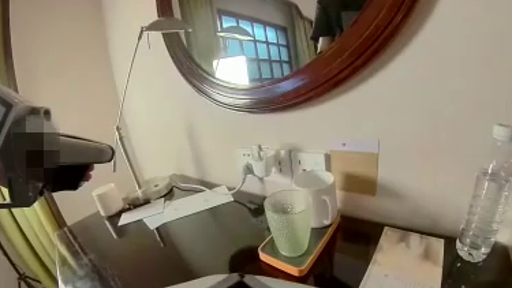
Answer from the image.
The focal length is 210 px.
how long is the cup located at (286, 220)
About 11.4 centimeters.
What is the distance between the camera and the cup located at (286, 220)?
Somewhere near 30.7 centimeters.
